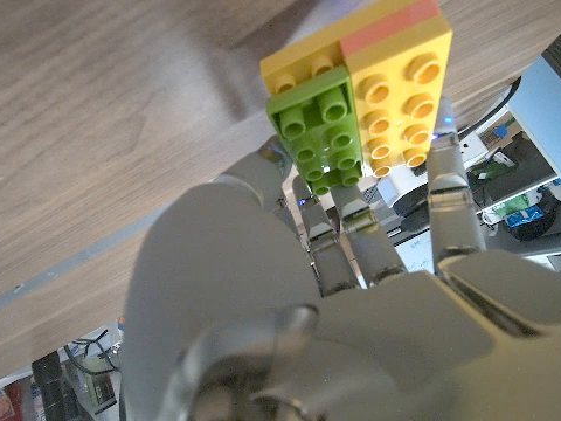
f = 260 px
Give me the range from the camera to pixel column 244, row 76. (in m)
Approximately 0.140 m.
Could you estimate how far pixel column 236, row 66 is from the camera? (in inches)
Estimated at 5.2 in.
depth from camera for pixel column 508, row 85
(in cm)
Roughly 33.1 cm from the viewpoint.
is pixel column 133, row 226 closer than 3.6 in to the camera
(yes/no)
No
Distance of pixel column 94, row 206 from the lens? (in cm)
It's roughly 17.5 cm from the lens.
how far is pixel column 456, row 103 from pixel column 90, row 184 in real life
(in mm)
Approximately 362 mm.
